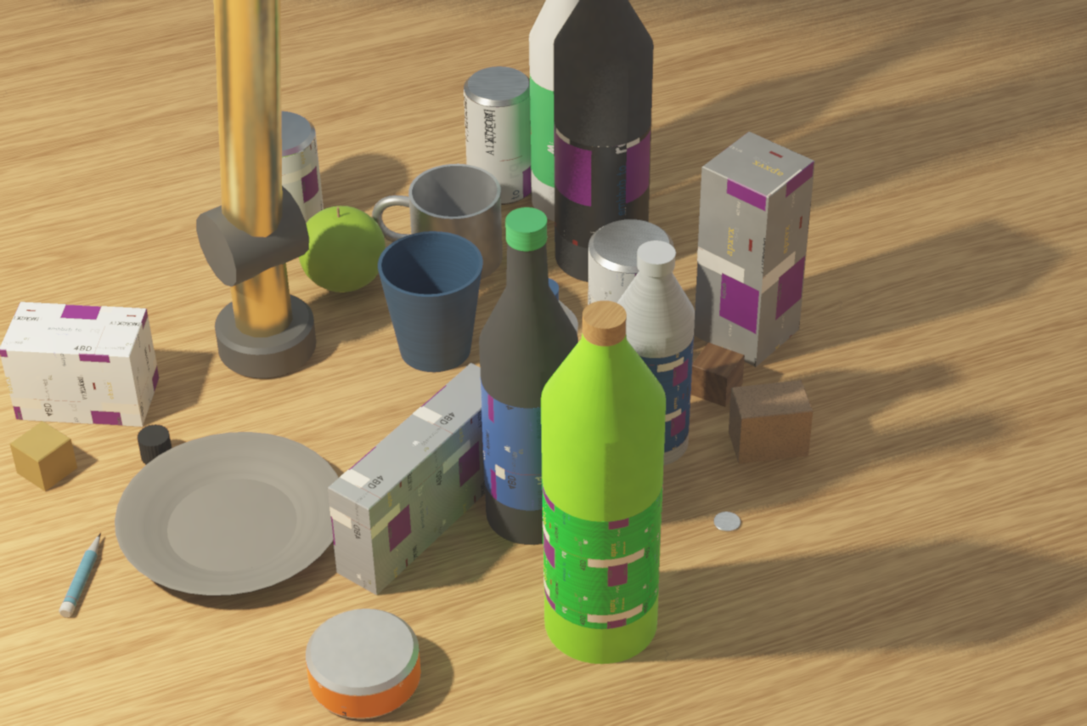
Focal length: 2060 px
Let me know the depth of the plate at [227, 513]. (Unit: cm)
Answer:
roughly 169 centimeters
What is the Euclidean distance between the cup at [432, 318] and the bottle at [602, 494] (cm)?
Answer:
roughly 37 centimeters
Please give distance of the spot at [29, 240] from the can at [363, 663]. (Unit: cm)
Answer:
roughly 67 centimeters
